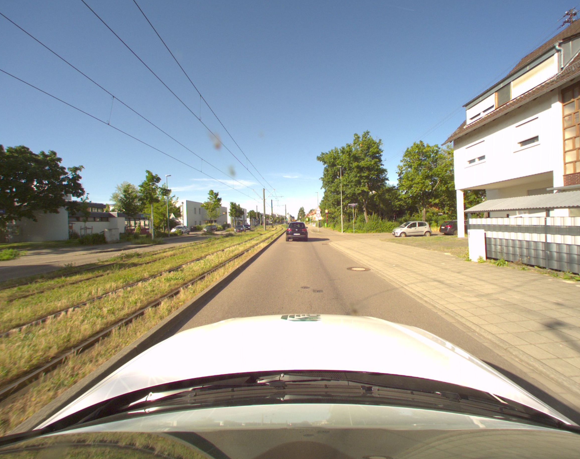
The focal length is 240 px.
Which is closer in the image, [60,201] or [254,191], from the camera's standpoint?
[60,201]

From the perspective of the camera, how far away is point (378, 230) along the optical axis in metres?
30.4

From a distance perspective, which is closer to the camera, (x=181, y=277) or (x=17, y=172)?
(x=181, y=277)

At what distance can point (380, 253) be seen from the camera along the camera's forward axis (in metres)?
10.9

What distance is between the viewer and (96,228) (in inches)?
1416

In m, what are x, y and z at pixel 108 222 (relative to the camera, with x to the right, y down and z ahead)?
(-27.83, -1.05, 38.19)

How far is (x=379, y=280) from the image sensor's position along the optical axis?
6.44 metres

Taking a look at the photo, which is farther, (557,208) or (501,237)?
(501,237)

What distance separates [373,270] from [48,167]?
97.5ft

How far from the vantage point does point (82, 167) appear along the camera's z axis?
26534mm

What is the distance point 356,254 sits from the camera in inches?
449

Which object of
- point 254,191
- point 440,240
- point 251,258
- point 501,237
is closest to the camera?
point 501,237

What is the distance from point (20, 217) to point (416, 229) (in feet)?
125

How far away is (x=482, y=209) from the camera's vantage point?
24.5 ft

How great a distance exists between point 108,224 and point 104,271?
3660 cm

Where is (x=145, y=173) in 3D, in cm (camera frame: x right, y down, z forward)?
(-1369, -524, 2330)

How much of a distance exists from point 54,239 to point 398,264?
35838 mm

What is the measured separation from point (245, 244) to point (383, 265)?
11.0 meters

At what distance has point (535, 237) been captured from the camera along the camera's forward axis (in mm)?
5871

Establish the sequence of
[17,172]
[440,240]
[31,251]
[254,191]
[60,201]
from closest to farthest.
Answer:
[440,240]
[31,251]
[17,172]
[60,201]
[254,191]

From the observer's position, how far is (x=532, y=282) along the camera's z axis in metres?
5.03

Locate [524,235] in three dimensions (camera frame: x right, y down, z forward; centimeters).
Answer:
(618, 16, 615)

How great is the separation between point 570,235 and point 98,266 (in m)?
14.9
